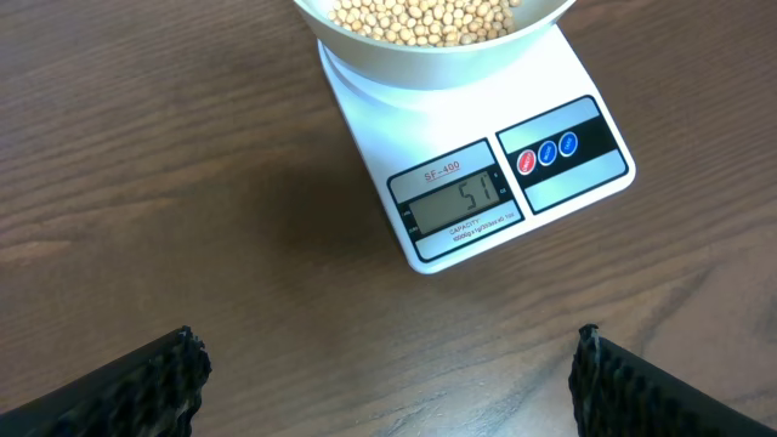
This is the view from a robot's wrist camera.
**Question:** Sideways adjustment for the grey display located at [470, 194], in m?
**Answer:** 0.048 meters right.

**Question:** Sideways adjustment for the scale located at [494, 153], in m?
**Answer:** 0.063 meters right.

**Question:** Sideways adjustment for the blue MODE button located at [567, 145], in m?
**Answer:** 0.108 meters right.

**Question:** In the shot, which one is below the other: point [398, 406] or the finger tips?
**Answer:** Point [398, 406].

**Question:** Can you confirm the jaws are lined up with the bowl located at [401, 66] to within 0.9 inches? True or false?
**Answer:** False.

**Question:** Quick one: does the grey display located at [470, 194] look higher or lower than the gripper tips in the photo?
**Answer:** Higher.

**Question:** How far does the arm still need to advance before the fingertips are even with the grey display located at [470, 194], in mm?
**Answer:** ~146 millimeters.

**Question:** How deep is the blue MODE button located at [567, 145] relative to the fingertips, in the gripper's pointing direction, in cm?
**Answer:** ~16.5 centimeters.

